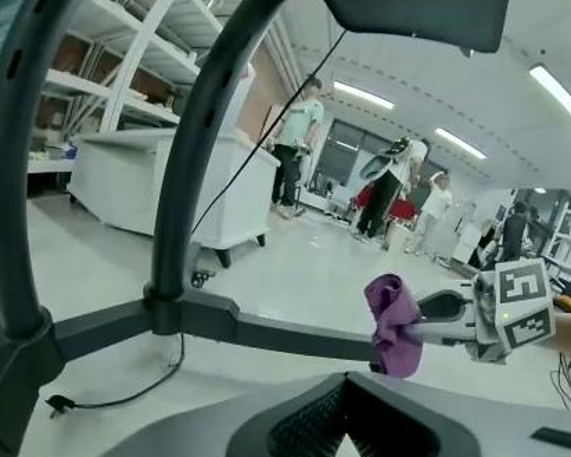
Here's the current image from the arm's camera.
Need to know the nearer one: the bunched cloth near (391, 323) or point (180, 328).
bunched cloth near (391, 323)

